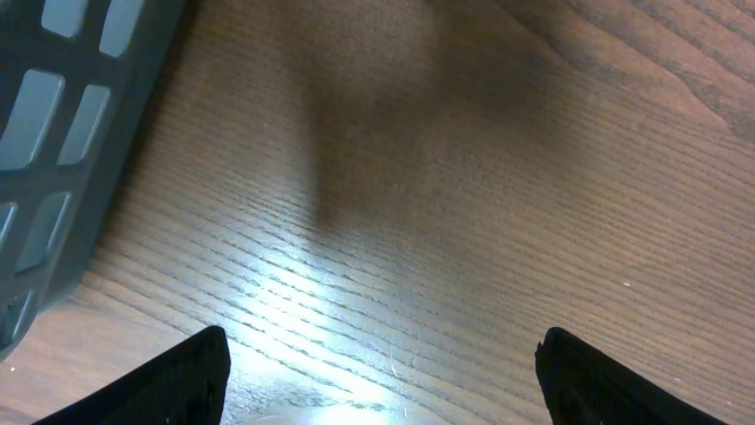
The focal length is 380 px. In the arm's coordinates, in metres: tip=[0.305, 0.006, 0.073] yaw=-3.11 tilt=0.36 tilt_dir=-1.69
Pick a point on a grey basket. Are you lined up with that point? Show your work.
Grey basket: at (83, 46)
Where the gripper would land: (367, 267)
Error right in the image ~ -0.086 m
Error up in the image ~ 0.081 m
Image right, in the arm's axes = (cos(yaw), sin(yaw)) = (cos(-3.11), sin(-3.11)) = (-1.000, -0.032)
Image up, in the arm's axes = (-sin(yaw), cos(yaw)) = (0.032, -1.000)
Move = error right * image right + error up * image up = -0.086 * (-1.000, -0.032) + 0.081 * (0.032, -1.000) = (0.089, -0.078) m
Target = tip + move = (0.305, 0.006) + (0.089, -0.078) = (0.394, -0.072) m
Length of the move = sqrt(0.089**2 + (-0.078)**2) = 0.118 m
Lined up (within 0.02 m)? 0.118 >= 0.02, so no
